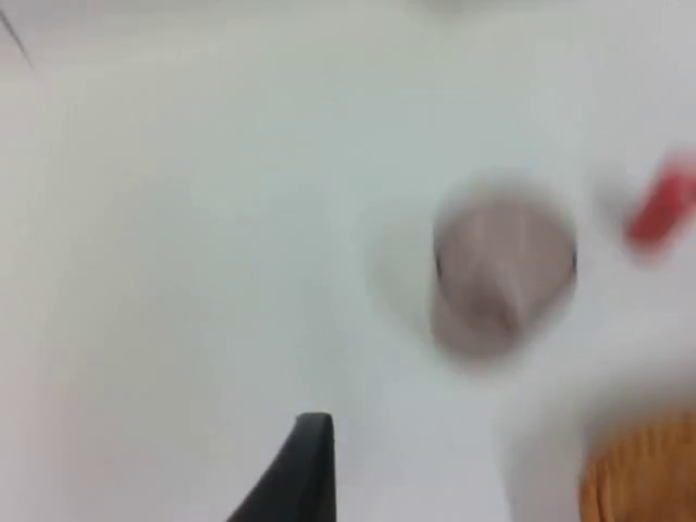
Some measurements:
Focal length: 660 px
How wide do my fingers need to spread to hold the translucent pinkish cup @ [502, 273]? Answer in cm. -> 6.8
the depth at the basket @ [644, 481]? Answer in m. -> 0.353
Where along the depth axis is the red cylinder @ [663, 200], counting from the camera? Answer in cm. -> 39.8
